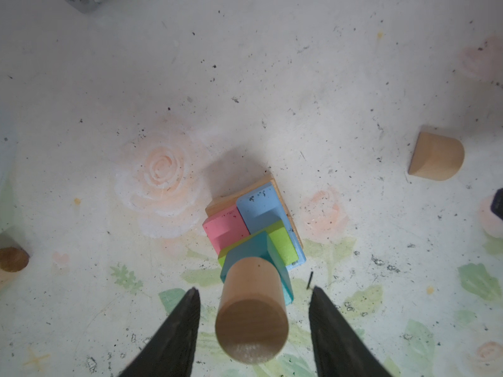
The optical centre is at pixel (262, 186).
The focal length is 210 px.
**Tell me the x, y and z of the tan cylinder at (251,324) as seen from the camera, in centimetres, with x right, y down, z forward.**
(-0.2, 5.1, 8.2)

